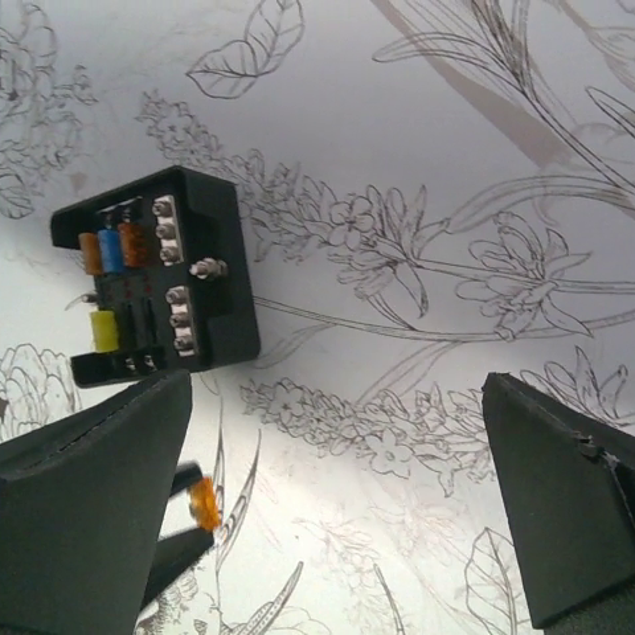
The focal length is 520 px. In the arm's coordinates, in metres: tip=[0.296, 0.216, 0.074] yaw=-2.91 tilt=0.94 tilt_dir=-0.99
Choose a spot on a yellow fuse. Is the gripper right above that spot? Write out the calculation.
Yellow fuse: at (103, 320)
Going straight down, the gripper lands at: (400, 362)
Offset right in the image ~ -0.132 m
Offset up in the image ~ 0.016 m
Image right, in the arm's axes = (cos(yaw), sin(yaw)) = (cos(-2.91), sin(-2.91)) = (-0.973, -0.230)
Image up, in the arm's axes = (-sin(yaw), cos(yaw)) = (0.230, -0.973)
Move = offset right * image right + offset up * image up = -0.132 * (-0.973, -0.230) + 0.016 * (0.230, -0.973) = (0.132, 0.015) m
Goal = tip + move = (0.296, 0.216) + (0.132, 0.015) = (0.428, 0.231) m
Length of the move = sqrt(0.132**2 + 0.015**2) = 0.133 m
Lined up (within 0.02 m)? 0.133 >= 0.02, so no
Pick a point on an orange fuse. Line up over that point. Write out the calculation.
Orange fuse: at (89, 241)
Going straight down, the gripper lands at: (400, 362)
Offset right in the image ~ -0.137 m
Offset up in the image ~ 0.053 m
Image right, in the arm's axes = (cos(yaw), sin(yaw)) = (cos(-2.91), sin(-2.91)) = (-0.973, -0.230)
Image up, in the arm's axes = (-sin(yaw), cos(yaw)) = (0.230, -0.973)
Move = offset right * image right + offset up * image up = -0.137 * (-0.973, -0.230) + 0.053 * (0.230, -0.973) = (0.145, -0.020) m
Goal = tip + move = (0.296, 0.216) + (0.145, -0.020) = (0.441, 0.196) m
Length of the move = sqrt(0.145**2 + (-0.020)**2) = 0.146 m
Already lined up (within 0.02 m)? 0.146 >= 0.02, so no
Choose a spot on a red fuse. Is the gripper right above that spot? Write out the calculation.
Red fuse: at (132, 241)
Going straight down, the gripper lands at: (400, 362)
Offset right in the image ~ -0.112 m
Offset up in the image ~ 0.051 m
Image right, in the arm's axes = (cos(yaw), sin(yaw)) = (cos(-2.91), sin(-2.91)) = (-0.973, -0.230)
Image up, in the arm's axes = (-sin(yaw), cos(yaw)) = (0.230, -0.973)
Move = offset right * image right + offset up * image up = -0.112 * (-0.973, -0.230) + 0.051 * (0.230, -0.973) = (0.121, -0.024) m
Goal = tip + move = (0.296, 0.216) + (0.121, -0.024) = (0.417, 0.192) m
Length of the move = sqrt(0.121**2 + (-0.024)**2) = 0.123 m
Lined up (within 0.02 m)? 0.123 >= 0.02, so no
